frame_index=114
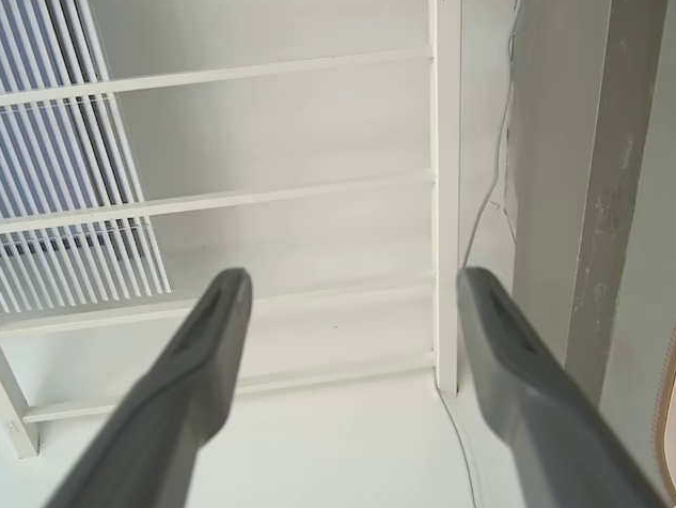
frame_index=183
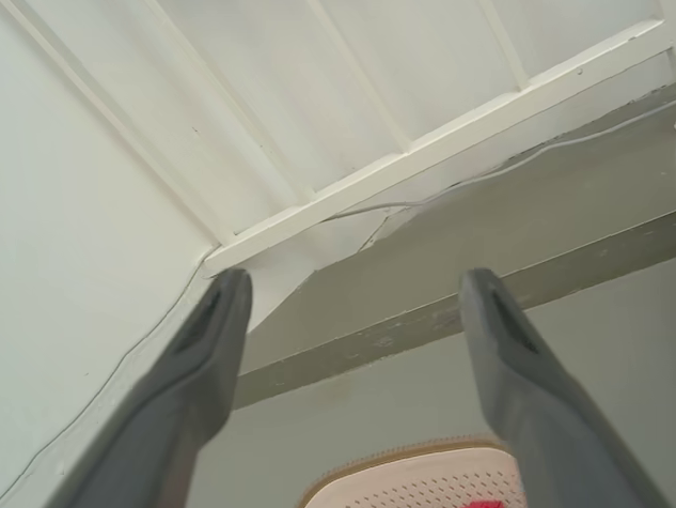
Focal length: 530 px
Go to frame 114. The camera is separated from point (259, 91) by 38.5 inches.
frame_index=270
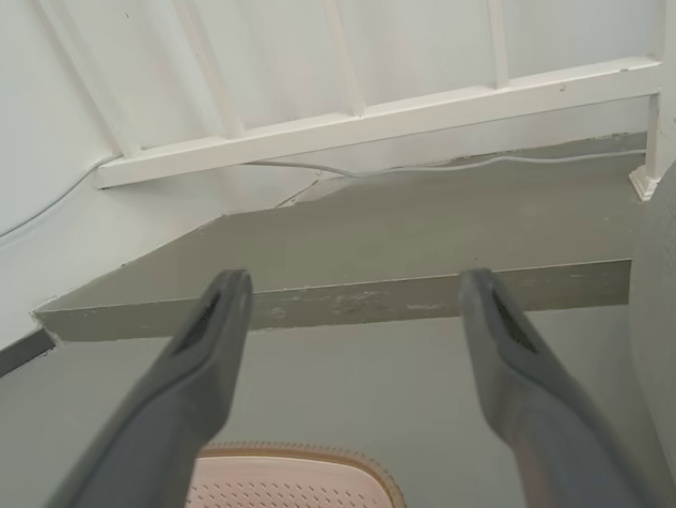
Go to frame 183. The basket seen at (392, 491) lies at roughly 22.1 inches from the camera.
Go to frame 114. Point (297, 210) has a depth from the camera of 42.5 inches.
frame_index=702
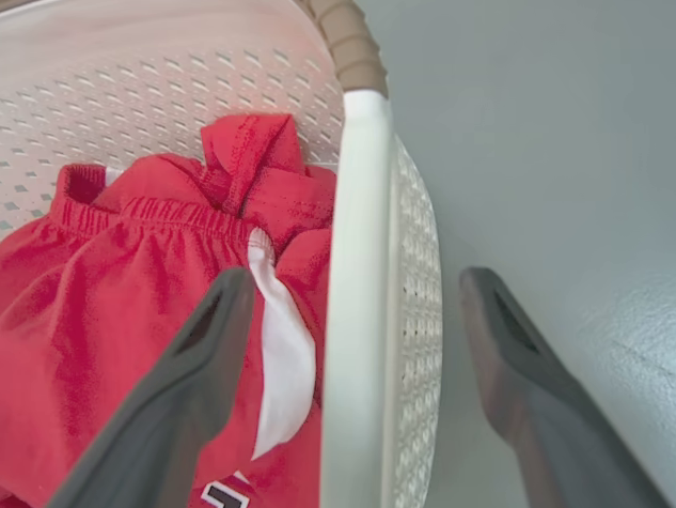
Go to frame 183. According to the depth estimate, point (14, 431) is 35.0 inches from the camera.
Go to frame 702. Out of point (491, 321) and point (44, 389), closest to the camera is point (491, 321).
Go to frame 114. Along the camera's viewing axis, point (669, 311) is 26.9 inches out.
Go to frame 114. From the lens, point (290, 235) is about 43.5 inches away.
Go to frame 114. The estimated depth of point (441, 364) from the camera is 39.7 inches.
